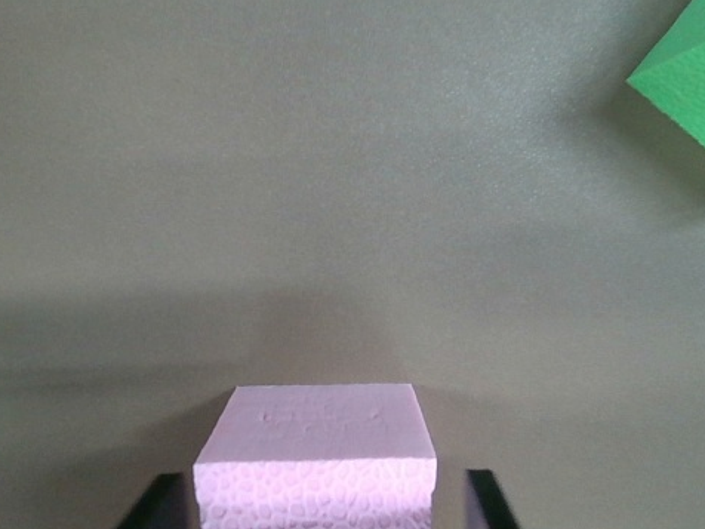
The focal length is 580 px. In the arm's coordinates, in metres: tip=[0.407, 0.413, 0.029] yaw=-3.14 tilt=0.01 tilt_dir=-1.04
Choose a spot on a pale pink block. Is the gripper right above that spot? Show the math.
Pale pink block: at (314, 436)
Going straight down, the gripper lands at: (325, 489)
Error right in the picture ~ -0.001 m
Error up in the picture ~ 0.021 m
Picture right, in the arm's axes = (cos(yaw), sin(yaw)) = (cos(-3.14), sin(-3.14)) = (-1.000, -0.002)
Picture up, in the arm's axes = (-sin(yaw), cos(yaw)) = (0.002, -1.000)
Move = error right * picture right + error up * picture up = -0.001 * (-1.000, -0.002) + 0.021 * (0.002, -1.000) = (0.001, -0.021) m
Target = tip + move = (0.407, 0.413) + (0.001, -0.021) = (0.408, 0.392) m
Distance to move = sqrt(0.001**2 + (-0.021)**2) = 0.021 m
Lined up (within 0.02 m)? 0.021 >= 0.02, so no
